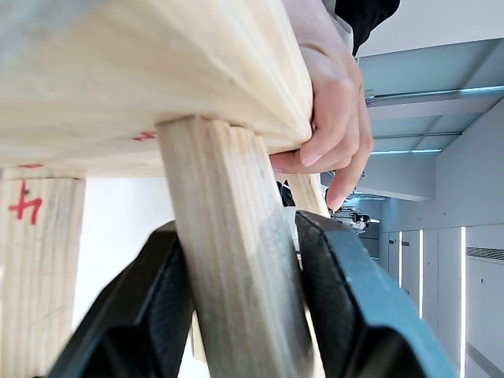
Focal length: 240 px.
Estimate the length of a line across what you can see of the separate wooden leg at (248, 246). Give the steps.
Physical span ≈ 3.3 cm
Edge pixels: (186, 261), (291, 237)
Span in pixels = √((291 − 186)² + (261 − 237)²) = 108 px
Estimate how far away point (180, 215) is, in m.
0.067
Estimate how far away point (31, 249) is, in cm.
10.9
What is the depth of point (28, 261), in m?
0.107
